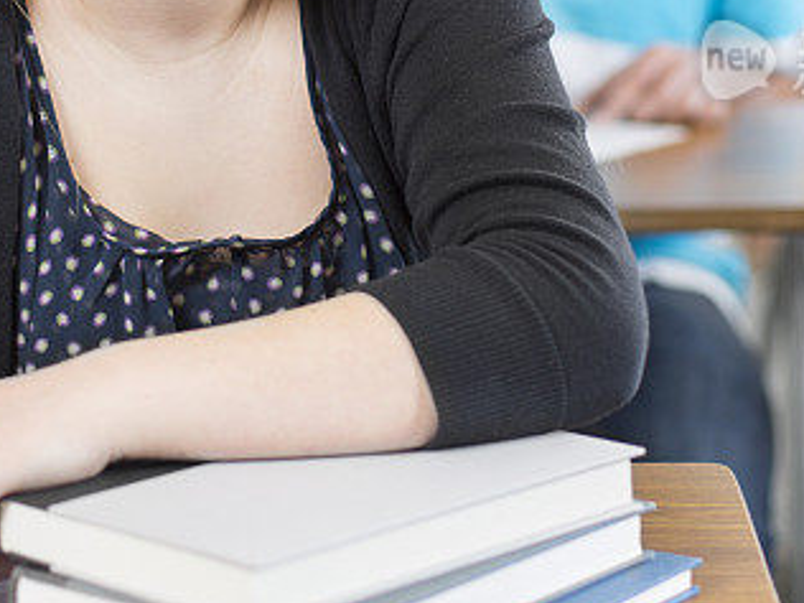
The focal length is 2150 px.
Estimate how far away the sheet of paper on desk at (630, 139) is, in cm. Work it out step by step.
Edge pixels: (585, 137), (689, 134)
Actual size: about 10.0 cm
Apparent size = sqrt((689 - 585)^2 + (137 - 134)^2) = 104 px
Distance from the camera = focal length * actual size / apparent size = 2150 * 10.0 / 104 = 206.7 cm
